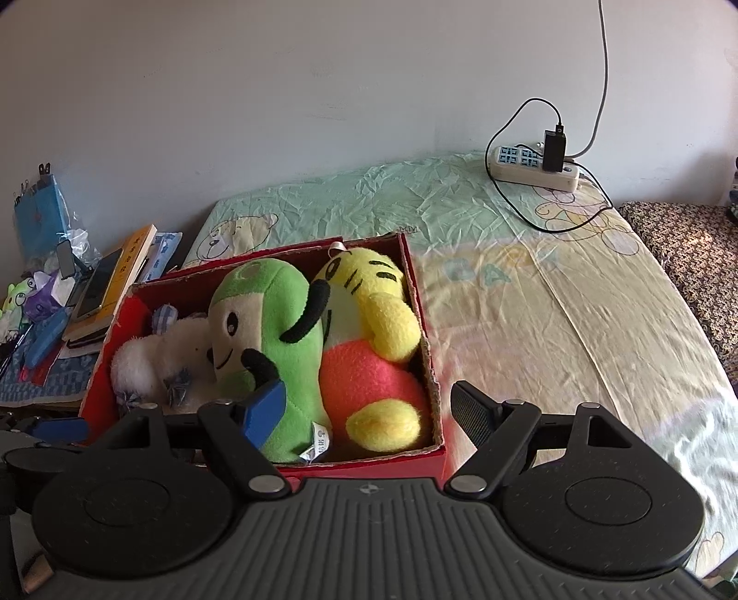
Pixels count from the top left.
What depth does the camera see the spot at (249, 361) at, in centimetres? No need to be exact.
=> That's 16 cm.
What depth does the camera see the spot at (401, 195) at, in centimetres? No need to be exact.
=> That's 57 cm.
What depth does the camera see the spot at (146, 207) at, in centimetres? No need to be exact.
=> That's 67 cm.
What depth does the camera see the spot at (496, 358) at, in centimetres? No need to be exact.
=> That's 34 cm.
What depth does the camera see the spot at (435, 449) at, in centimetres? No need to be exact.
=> That's 16 cm.
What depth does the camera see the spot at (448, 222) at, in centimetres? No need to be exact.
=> That's 50 cm.
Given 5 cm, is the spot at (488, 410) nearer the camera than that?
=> No
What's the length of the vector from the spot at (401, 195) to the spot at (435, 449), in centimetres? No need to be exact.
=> I'd say 48 cm.
